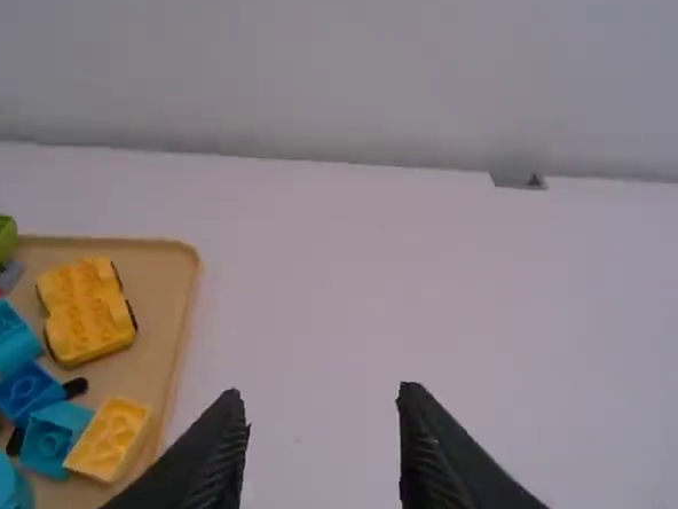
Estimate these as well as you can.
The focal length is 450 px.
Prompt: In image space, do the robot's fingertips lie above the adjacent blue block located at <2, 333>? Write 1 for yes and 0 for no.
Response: 0.

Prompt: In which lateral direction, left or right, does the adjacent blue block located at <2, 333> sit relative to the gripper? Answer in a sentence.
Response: Pretty sure it's left.

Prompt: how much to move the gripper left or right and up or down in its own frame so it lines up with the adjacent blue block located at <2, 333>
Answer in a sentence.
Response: You'd move 23.5 centimeters to the left and 12.7 centimeters down.

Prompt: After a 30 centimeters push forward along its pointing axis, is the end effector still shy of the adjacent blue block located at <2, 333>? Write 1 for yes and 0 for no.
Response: 0

